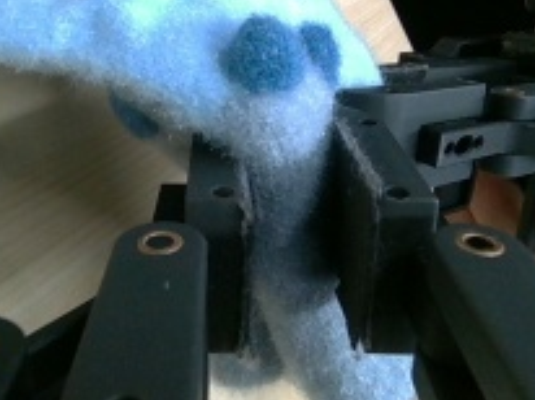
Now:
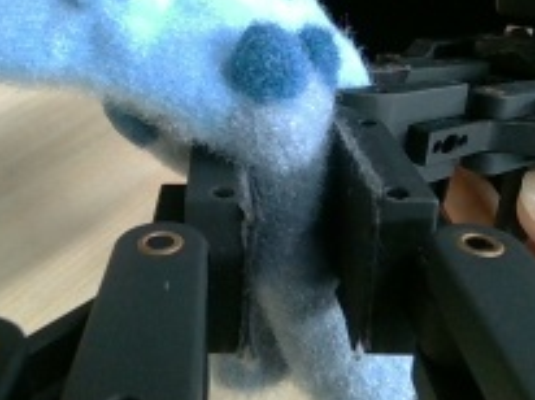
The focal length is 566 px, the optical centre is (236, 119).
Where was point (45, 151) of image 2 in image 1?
hidden
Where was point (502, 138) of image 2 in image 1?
moved
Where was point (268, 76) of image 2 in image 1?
moved
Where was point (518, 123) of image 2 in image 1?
moved
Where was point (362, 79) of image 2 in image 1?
moved
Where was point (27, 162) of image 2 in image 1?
hidden
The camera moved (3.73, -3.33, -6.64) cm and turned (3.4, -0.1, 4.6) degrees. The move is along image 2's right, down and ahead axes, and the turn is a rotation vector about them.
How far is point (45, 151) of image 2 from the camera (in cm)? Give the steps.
Same point in image 1: hidden, so can't triangulate
Estimated depth ≈ 22.7 cm
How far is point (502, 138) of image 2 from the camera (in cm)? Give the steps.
Same point in image 1: it moved, so can't triangulate
Estimated depth ≈ 13.4 cm
